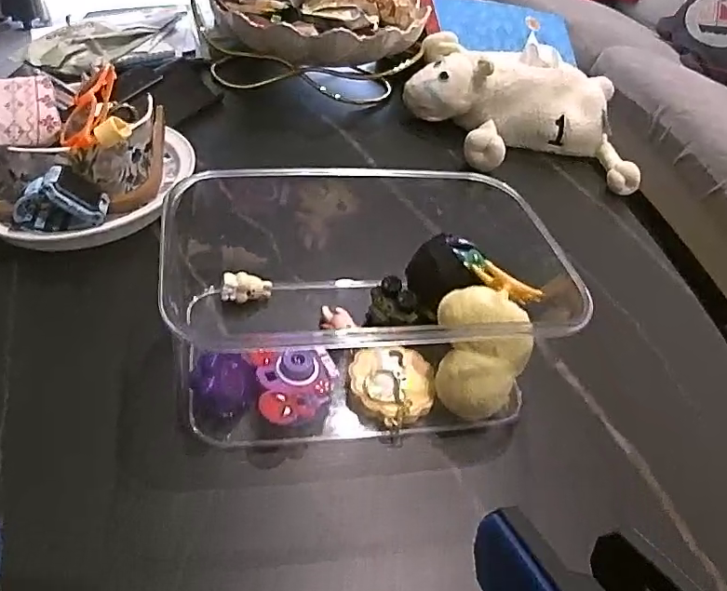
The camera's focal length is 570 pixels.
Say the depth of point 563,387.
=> approx. 392 mm
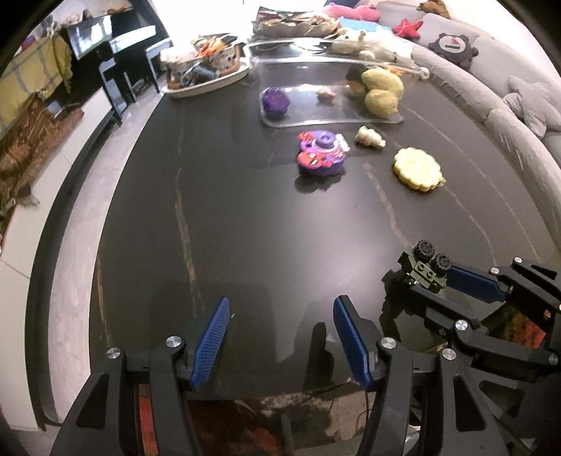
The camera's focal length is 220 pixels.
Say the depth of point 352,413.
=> approx. 369 mm
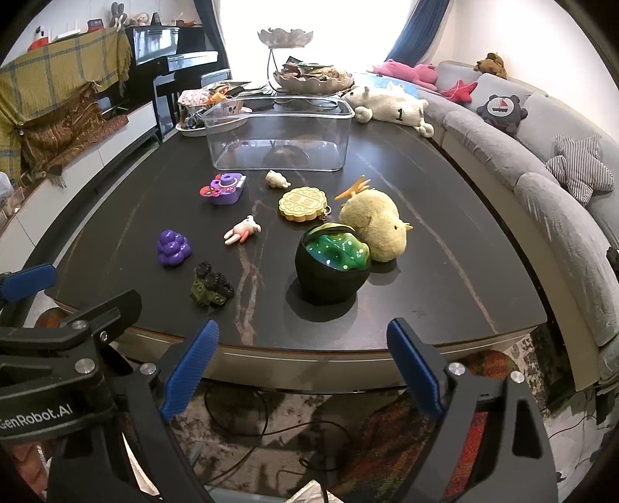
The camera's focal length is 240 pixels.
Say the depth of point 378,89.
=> approx. 564 mm
